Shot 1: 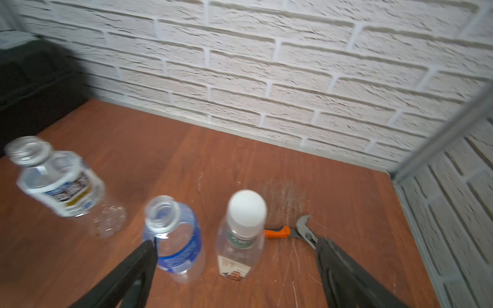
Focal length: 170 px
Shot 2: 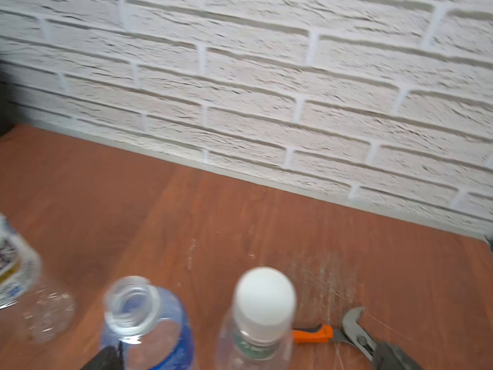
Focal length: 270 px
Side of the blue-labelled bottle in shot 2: left.
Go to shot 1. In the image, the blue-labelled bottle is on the left.
